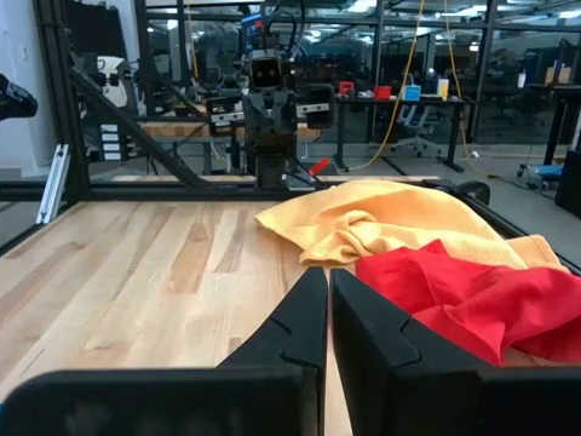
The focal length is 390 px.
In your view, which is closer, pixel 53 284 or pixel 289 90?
pixel 53 284

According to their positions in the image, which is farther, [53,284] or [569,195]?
[569,195]

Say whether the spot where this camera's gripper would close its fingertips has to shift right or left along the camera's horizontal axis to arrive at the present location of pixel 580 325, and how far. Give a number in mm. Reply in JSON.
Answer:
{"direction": "right", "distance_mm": 245}

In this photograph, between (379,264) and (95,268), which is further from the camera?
(95,268)

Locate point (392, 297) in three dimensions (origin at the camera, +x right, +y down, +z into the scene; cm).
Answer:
(10.2, 7.9, 39.2)

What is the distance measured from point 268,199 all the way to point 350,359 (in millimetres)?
662

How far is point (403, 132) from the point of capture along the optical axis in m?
4.609

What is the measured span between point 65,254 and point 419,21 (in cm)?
454.7

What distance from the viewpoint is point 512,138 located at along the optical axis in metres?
4.813

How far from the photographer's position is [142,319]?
394 mm

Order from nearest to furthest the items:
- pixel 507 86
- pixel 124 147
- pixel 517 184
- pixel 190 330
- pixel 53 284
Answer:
pixel 190 330, pixel 53 284, pixel 124 147, pixel 517 184, pixel 507 86

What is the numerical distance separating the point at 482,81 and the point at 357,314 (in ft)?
17.009

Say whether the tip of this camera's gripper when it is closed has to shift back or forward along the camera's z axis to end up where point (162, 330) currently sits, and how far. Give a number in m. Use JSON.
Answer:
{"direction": "forward", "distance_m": 0.269}

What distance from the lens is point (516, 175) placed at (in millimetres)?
4142

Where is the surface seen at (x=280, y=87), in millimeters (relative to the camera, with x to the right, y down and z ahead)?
(-15, -191, 576)

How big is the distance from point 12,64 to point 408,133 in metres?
3.970

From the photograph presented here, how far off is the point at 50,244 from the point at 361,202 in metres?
0.445

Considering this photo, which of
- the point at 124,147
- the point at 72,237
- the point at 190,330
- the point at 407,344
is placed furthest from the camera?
the point at 124,147

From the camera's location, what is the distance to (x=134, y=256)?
52.3 centimetres

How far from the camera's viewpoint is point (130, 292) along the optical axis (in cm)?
44.0

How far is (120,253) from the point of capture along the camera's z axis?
1.740 feet

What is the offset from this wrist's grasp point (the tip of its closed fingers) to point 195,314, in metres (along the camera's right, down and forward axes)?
(-0.109, 0.080, 0.293)

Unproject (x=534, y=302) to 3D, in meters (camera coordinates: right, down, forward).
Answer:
(0.210, 0.073, 0.333)

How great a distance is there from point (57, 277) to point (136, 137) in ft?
1.021

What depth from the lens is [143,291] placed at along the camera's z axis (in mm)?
443

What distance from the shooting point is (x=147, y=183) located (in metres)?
0.771

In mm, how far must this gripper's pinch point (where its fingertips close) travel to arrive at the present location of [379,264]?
316
